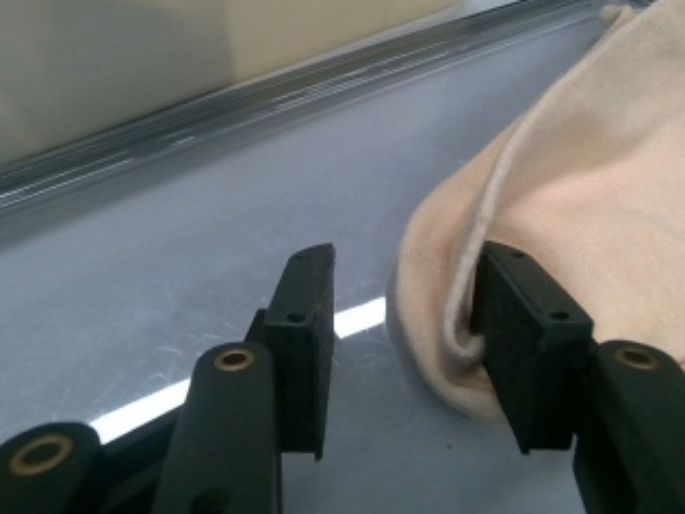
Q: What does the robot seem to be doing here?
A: It seems to be handling a piece of fabric, with one gripper finger pressed against a fold in it.
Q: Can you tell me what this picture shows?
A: A black two-fingered gripper reaches over a smooth grey surface, with its right finger against a folded piece of pale peach fabric and a beige panel in the background.
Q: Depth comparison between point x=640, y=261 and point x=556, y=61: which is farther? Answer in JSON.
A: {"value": "point x=556, y=61"}
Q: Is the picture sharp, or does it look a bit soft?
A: It looks a bit soft and slightly grainy, though the main shapes are still clear.
